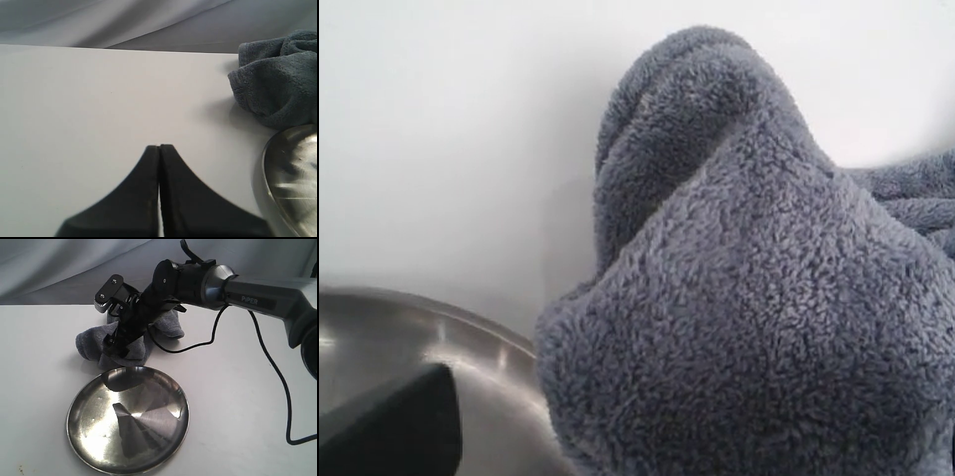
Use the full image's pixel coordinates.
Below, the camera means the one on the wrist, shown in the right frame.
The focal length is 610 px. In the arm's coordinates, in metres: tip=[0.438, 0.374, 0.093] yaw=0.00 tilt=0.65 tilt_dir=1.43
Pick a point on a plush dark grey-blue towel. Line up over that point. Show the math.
Plush dark grey-blue towel: pixel (776, 334)
Spot straight below the gripper: (698, 442)
Error right in the picture ≈ 0.016 m
Error up in the picture ≈ 0.024 m
Picture right, in the arm's axes = (cos(yaw), sin(yaw)) = (cos(0.00), sin(0.00)) = (1.000, 0.000)
Picture up, in the arm's axes = (-sin(yaw), cos(yaw)) = (0.000, 1.000)
Move = error right * picture right + error up * picture up = 0.016 * (1.000, 0.000) + 0.024 * (0.000, 1.000) = (0.016, 0.024) m
Goal = tip + move = (0.438, 0.374) + (0.016, 0.024) = (0.454, 0.398) m
Length of the move = sqrt(0.016^2 + 0.024^2) = 0.029 m
Lined up already (within 0.02 m)? 0.029 >= 0.02, so no
